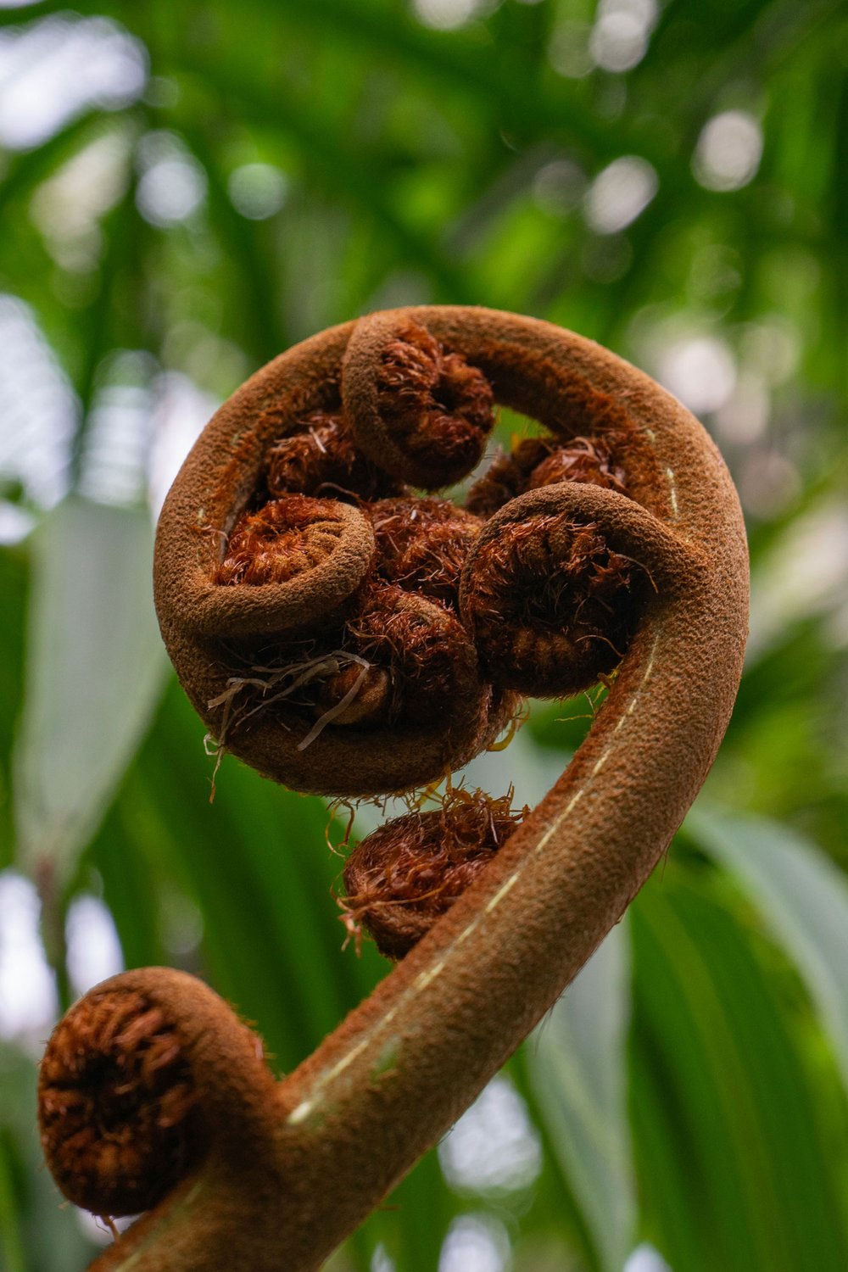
Taking point 623,711 as the reference, the green leaf at 84,677 is farther away by 359 mm.
The distance separating point 404,670 and the green leaf at 84,677 is roughly 362 mm.
Checking point 404,670 against point 5,622, the one with less depth is point 404,670.
Seen from the camera, point 496,1022 lies at a depth of 416 mm.
Straight-line distance, point 496,1022 to point 5,622: 708 mm.
